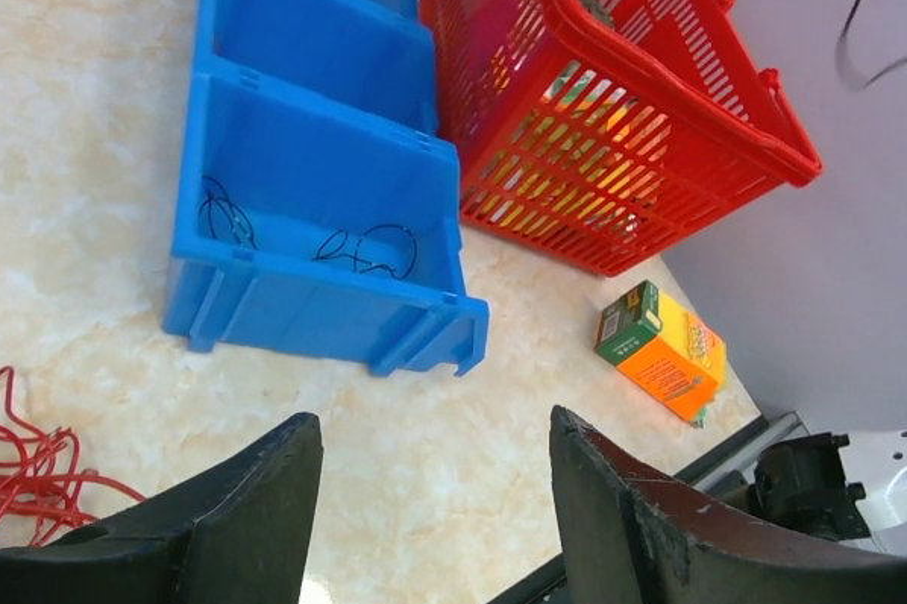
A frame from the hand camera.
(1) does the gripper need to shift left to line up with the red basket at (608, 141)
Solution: Nope.
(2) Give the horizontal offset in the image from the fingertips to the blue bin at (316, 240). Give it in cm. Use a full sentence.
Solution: For the fingers to line up with the blue bin at (316, 240), the hand should shift 9.9 cm to the left.
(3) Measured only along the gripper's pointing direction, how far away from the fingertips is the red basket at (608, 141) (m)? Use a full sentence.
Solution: The along-axis distance from the fingertips to the red basket at (608, 141) works out to 0.384 m.
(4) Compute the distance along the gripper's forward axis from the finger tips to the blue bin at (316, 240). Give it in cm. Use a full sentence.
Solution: The forward offset of the blue bin at (316, 240) from the gripper's fingertips along the gripper's axis is 30.8 cm.
